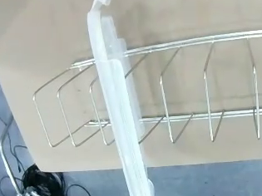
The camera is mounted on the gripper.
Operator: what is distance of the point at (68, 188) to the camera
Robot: Relative to the camera, the point at (68, 188) sits at a depth of 1787 mm.
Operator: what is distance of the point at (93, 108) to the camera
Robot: Relative to the camera, the point at (93, 108) sits at a depth of 415 mm.
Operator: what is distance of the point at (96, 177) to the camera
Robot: Relative to the camera, the point at (96, 177) sits at a depth of 1722 mm.
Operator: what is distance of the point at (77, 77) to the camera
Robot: Relative to the camera, the point at (77, 77) sits at a depth of 406 mm.
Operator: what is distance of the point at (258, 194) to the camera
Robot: Relative to the camera, the point at (258, 194) sits at a depth of 1333 mm.
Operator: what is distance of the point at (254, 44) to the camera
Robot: Relative to the camera, the point at (254, 44) sits at a depth of 309 mm.
